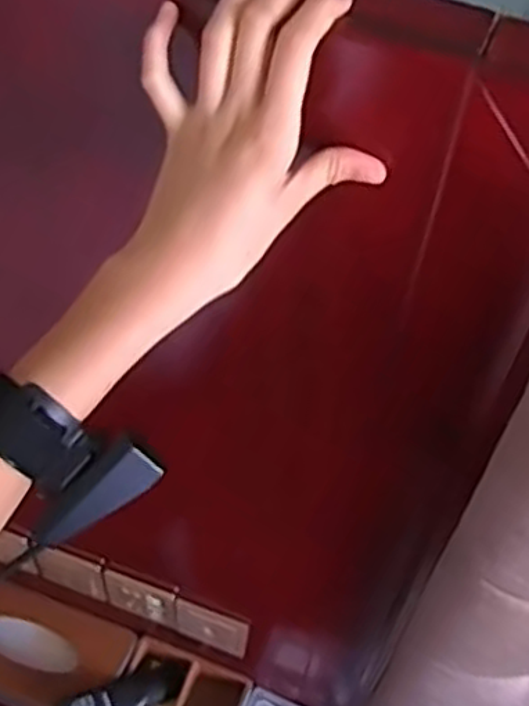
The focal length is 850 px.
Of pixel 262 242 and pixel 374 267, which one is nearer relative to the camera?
pixel 262 242

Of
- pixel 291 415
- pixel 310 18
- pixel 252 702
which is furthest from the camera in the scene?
pixel 291 415

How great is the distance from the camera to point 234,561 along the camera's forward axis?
3.871 ft

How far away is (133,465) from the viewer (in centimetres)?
42.3

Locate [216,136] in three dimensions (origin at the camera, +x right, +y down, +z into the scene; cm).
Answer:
(-2.3, -10.3, 41.5)

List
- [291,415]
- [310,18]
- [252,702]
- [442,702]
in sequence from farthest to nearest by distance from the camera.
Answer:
[291,415] > [252,702] > [442,702] > [310,18]

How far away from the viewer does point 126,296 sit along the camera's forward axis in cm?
41.5

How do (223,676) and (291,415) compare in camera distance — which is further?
(291,415)

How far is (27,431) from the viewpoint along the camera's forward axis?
15.56 inches

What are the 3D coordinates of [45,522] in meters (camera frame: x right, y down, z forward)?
(-0.110, 0.085, 0.424)

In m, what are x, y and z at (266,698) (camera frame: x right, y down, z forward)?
(0.002, 0.449, 1.080)

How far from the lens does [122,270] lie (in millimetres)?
420

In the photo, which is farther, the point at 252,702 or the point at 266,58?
the point at 252,702

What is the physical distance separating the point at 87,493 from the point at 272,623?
0.773 m

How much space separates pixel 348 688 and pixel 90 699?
0.327 meters

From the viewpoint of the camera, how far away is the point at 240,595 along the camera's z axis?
1.164 metres

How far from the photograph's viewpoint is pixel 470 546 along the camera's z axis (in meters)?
0.611

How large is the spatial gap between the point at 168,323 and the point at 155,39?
13.4 centimetres

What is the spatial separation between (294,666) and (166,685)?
0.167m

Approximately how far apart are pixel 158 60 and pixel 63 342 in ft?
0.466

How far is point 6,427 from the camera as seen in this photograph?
390 mm

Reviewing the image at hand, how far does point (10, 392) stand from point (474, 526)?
35.4 centimetres

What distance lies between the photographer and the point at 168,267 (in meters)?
0.414
